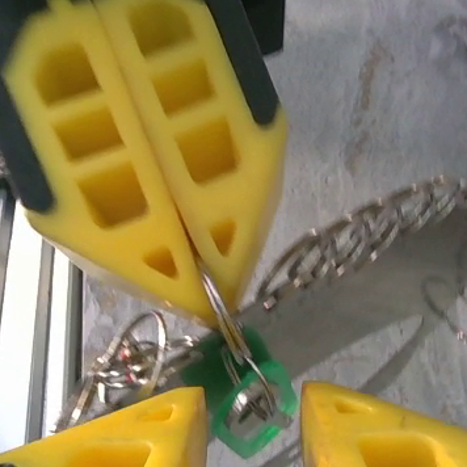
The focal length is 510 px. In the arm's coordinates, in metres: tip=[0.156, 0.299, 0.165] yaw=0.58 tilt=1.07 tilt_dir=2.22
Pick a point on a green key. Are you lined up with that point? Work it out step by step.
Green key: pixel (236, 429)
Where the gripper would land if lowered vertically: (264, 432)
Gap right in the image ≈ -0.007 m
Gap up in the image ≈ 0.002 m
Image right, in the arm's axes = (cos(yaw), sin(yaw)) = (cos(0.58), sin(0.58)) = (0.836, 0.548)
Image up, in the arm's axes = (-sin(yaw), cos(yaw)) = (-0.548, 0.836)
Move = gap right · image right + gap up · image up = -0.007 · (0.836, 0.548) + 0.002 · (-0.548, 0.836) = (-0.007, -0.002) m
Target = tip + move = (0.156, 0.299) + (-0.007, -0.002) = (0.149, 0.297) m
Length of the move = √((-0.007)² + (-0.002)²) = 0.007 m
Lined up (within 0.02 m)? 0.007 < 0.02, so yes
